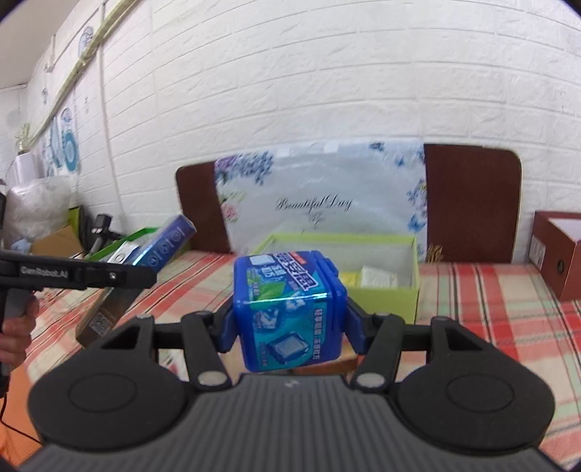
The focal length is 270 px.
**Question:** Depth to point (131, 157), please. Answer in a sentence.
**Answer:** In this image, the depth of point (131, 157) is roughly 79.1 cm.

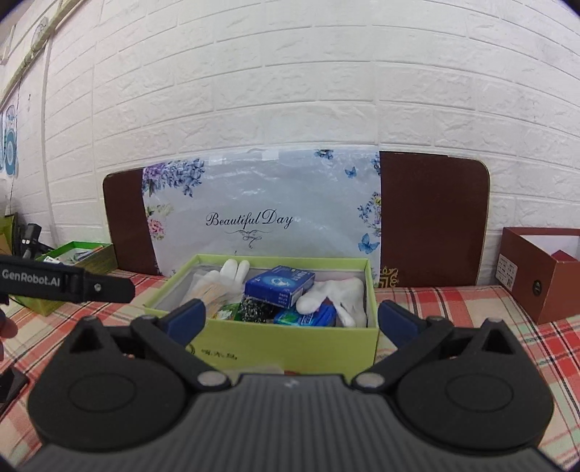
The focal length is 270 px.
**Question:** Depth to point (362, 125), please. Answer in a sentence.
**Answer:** In this image, the depth of point (362, 125) is roughly 42.3 cm.

